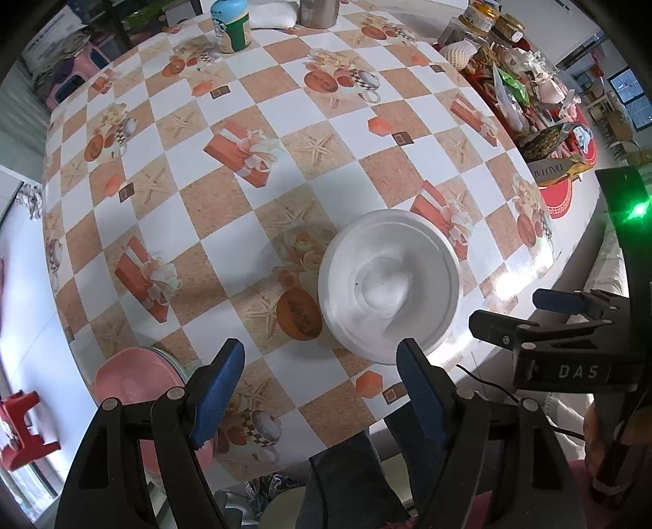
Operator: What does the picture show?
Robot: A wide-angle view from a gripper over a table with a checkered, gift-patterned cover, holding a white bowl and some pink dishware, with household items around it.
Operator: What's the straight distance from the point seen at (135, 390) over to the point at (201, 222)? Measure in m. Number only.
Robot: 0.19
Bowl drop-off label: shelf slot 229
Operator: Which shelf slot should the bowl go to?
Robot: Slot 229
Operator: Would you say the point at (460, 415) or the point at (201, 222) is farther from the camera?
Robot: point at (201, 222)
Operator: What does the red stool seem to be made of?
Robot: Plastic
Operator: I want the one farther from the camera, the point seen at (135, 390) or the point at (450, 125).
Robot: point at (450, 125)
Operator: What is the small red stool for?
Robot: Sitting on
